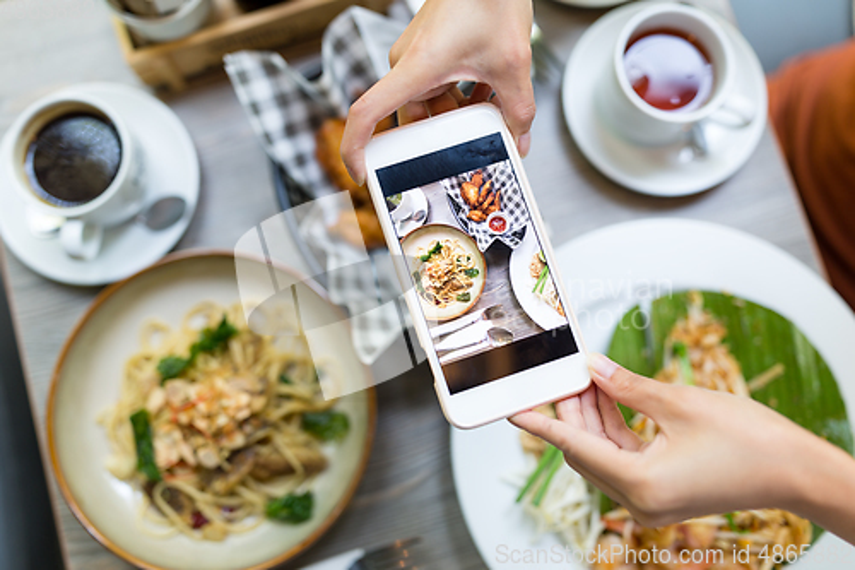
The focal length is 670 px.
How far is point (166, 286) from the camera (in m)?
0.450
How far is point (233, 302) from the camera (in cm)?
45.5
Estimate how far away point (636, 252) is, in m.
0.441
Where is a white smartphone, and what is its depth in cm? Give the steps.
Position in the image: (476, 266)
Edge pixels: (428, 118), (524, 409)
Apparent span = sqrt((524 - 428)**2 + (409 - 118)**2) = 306 px
Physical span ~ 15.5 cm
Depth = focal length * physical span / apparent span = 670 * 15.5 / 306 = 33.9 cm
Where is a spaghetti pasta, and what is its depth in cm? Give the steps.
Position in the image: (219, 425)
Edge pixels: (197, 538), (240, 305)
Apparent span = sqrt((240 - 197)**2 + (538 - 305)**2) = 237 px
Physical span ~ 15.8 cm
Depth = focal length * physical span / apparent span = 670 * 15.8 / 237 = 44.7 cm
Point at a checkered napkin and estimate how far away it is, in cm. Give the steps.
Position in the image: (293, 151)
Edge pixels: (327, 28), (368, 363)
Apparent span = sqrt((368 - 327)**2 + (363 - 28)**2) = 337 px
Physical span ~ 22.2 cm
Depth = focal length * physical span / apparent span = 670 * 22.2 / 337 = 44.1 cm
